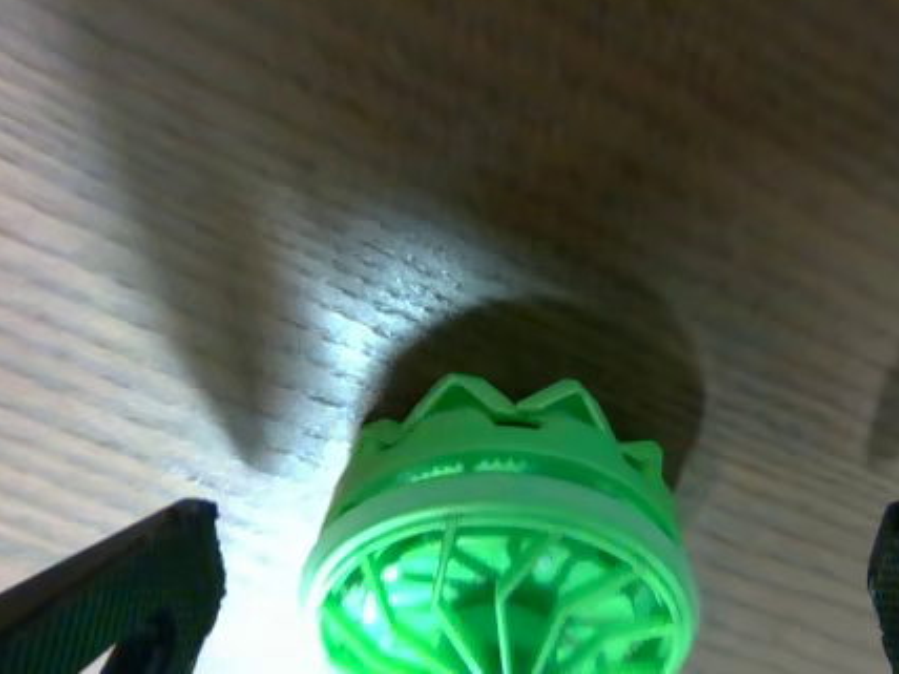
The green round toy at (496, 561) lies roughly 17 mm from the fingertips.
